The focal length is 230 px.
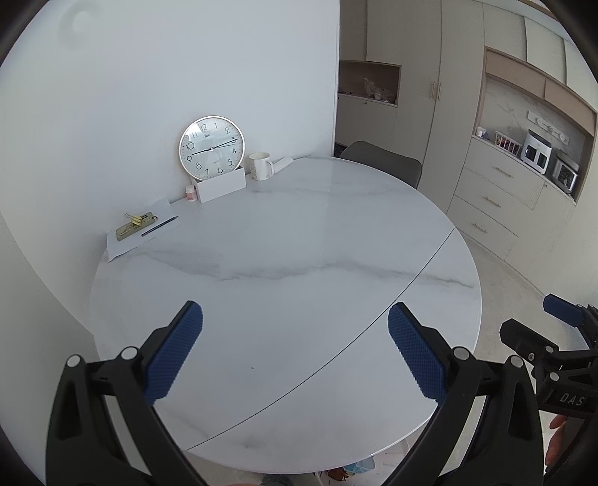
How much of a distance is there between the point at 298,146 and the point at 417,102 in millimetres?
1427

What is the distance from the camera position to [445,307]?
1.486ft

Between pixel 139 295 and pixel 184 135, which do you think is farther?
pixel 184 135

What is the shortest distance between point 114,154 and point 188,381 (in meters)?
0.703

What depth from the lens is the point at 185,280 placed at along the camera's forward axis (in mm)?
521

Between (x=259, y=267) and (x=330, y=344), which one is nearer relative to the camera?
(x=330, y=344)

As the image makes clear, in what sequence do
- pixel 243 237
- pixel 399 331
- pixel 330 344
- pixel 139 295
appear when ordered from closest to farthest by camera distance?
pixel 399 331, pixel 330 344, pixel 139 295, pixel 243 237

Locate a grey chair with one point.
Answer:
[381,161]

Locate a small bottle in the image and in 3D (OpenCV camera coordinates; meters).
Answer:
(191, 194), at (-0.362, -0.175, 0.745)

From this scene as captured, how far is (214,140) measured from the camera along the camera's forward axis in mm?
754

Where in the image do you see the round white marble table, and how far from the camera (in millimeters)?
(299, 242), 629 millimeters

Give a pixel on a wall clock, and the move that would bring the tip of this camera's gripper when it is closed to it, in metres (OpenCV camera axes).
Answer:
[211,147], offset (-0.305, -0.390, 0.631)

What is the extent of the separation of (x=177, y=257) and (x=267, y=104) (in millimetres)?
695

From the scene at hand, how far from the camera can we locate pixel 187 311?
96mm

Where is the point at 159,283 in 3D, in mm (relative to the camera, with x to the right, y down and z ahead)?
(-342, 102, 511)

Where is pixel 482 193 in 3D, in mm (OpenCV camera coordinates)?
(1649, -446, 1480)

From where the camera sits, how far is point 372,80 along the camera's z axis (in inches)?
75.34

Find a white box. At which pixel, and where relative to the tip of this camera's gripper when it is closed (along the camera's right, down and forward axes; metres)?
(223, 185), offset (-0.261, -0.250, 0.674)

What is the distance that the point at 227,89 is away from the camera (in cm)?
68.5

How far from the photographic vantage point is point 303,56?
0.763m

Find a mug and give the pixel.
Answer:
[260, 166]

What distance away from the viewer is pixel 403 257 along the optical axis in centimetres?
58.5

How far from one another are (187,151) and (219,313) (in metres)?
0.596
